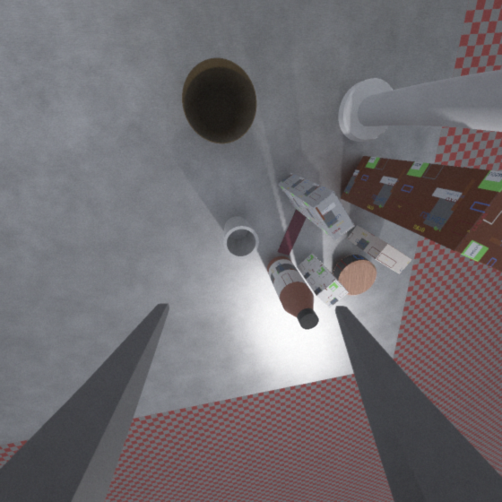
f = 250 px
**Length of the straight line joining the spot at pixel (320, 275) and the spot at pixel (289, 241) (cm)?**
9.0

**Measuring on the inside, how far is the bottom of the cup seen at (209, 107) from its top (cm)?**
10.9

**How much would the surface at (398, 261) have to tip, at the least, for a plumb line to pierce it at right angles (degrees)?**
0

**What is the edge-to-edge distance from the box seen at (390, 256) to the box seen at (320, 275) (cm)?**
7.0

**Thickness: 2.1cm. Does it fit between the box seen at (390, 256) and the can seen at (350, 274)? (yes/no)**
no

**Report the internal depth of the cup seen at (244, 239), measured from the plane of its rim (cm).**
6.5

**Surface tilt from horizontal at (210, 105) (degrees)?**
0

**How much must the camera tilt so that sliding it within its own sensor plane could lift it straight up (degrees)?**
64

